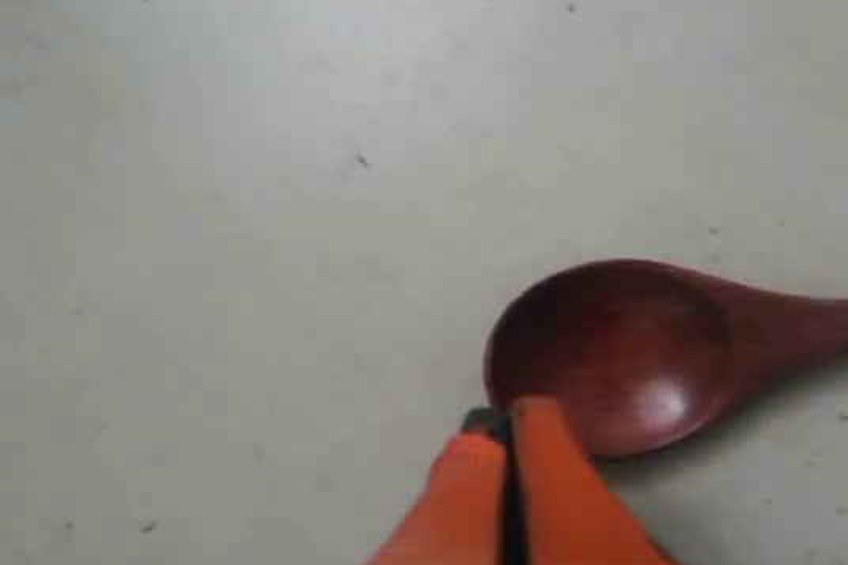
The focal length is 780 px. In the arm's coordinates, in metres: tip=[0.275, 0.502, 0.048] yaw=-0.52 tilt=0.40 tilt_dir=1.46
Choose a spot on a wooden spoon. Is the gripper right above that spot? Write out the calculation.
Wooden spoon: at (635, 348)
Where the gripper would land: (546, 412)
Gap right in the picture ≈ 0.019 m
Gap up in the picture ≈ 0.015 m
Picture right, in the arm's axes = (cos(yaw), sin(yaw)) = (cos(-0.52), sin(-0.52)) = (0.868, -0.497)
Picture up, in the arm's axes = (-sin(yaw), cos(yaw)) = (0.497, 0.868)
Move = gap right × picture right + gap up × picture up = 0.019 × (0.868, -0.497) + 0.015 × (0.497, 0.868) = (0.024, 0.004) m
New position = tip + move = (0.275, 0.502) + (0.024, 0.004) = (0.299, 0.506) m
Distance to move = √(0.024² + 0.004²) = 0.024 m
Lined up (within 0.02 m)? 0.024 ≥ 0.02, so no
